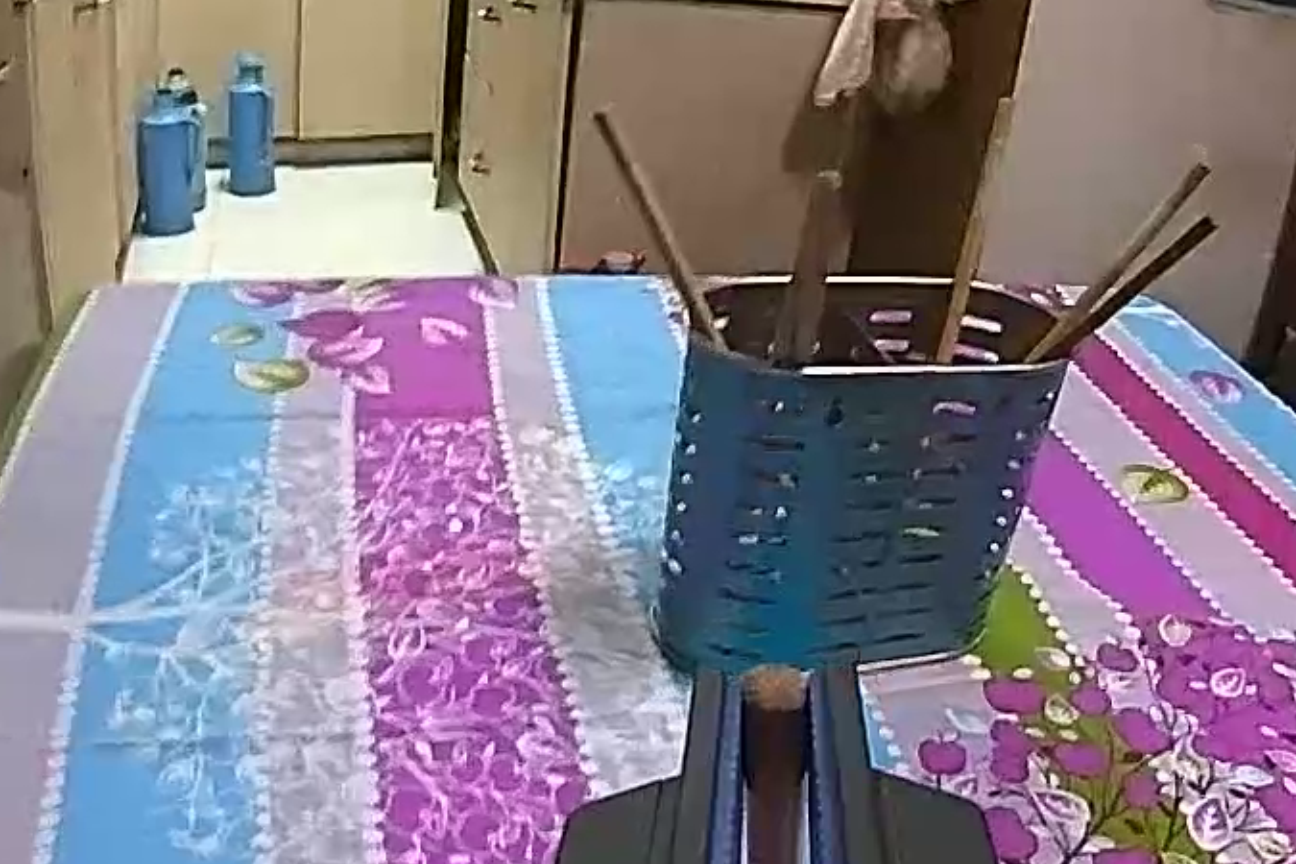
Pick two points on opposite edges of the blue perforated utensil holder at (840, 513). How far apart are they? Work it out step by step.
Physical size ≈ 13.9 cm
Opposite edges: (673, 460), (1023, 495)
Apparent size = √((1023 − 673)² + (495 − 460)²) = 352 px
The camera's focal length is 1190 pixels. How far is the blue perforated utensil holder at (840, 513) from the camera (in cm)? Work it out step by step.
Distance from the camera = focal length × physical size / apparent size = 1190 × 13.9 / 352 = 47.0 cm
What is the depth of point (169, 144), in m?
2.521
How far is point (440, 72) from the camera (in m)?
3.047
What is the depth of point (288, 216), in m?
2.752
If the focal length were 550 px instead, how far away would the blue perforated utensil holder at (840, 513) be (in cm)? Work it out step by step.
Distance from the camera = focal length × physical size / apparent size = 550 × 13.9 / 352 = 21.7 cm
